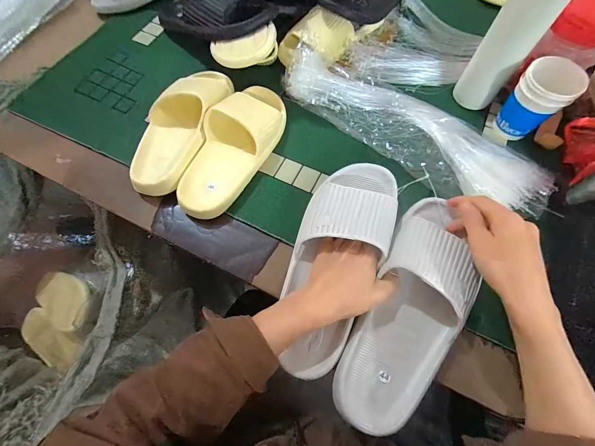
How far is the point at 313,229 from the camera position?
34.6 centimetres

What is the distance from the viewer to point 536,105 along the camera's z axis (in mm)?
402

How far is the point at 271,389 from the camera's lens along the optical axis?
380mm

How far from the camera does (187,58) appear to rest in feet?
1.975

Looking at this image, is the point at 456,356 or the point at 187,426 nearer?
the point at 187,426

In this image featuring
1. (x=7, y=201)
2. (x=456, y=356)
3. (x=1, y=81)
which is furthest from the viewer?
(x=7, y=201)

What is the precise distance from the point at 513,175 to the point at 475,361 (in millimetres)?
251

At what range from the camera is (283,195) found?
1.375 ft

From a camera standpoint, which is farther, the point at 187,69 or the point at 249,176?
the point at 187,69

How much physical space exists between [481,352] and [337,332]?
17.3cm

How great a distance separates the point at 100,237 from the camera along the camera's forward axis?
0.563m

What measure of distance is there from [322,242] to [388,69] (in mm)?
362

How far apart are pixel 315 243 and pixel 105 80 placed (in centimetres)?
50.2

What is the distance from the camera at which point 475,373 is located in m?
0.336

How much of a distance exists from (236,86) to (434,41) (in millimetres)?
389

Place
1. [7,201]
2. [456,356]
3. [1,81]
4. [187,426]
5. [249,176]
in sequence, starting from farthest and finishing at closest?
1. [7,201]
2. [1,81]
3. [249,176]
4. [456,356]
5. [187,426]

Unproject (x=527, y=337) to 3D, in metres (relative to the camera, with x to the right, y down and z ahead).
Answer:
(0.205, 0.102, 0.261)

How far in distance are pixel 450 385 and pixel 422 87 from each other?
1.523 ft

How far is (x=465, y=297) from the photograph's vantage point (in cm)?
31.4

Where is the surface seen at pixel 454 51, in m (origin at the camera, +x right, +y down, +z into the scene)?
(0.298, -0.327, 0.551)

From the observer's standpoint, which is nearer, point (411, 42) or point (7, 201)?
point (411, 42)

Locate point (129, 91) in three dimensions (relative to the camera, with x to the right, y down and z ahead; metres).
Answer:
(-0.308, -0.241, 0.523)

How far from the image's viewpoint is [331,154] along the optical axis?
458 millimetres
